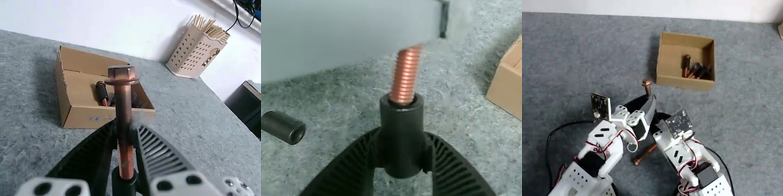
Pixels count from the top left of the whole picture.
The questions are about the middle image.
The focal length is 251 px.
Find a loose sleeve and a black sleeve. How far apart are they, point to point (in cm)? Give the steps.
Loose sleeve: pixel (282, 127), depth ≈ 20.4 cm
Black sleeve: pixel (401, 138), depth ≈ 9.5 cm
Offset in the image plane ≈ 10.3 cm
Depth offset = 20.4 − 9.5 = 10.9 cm
Total distance = √(offset in the image plane² + depth offset²) = √(10.3² + 10.9²) = 15.0 cm
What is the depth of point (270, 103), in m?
0.237
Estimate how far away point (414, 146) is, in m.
0.100
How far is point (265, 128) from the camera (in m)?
0.206
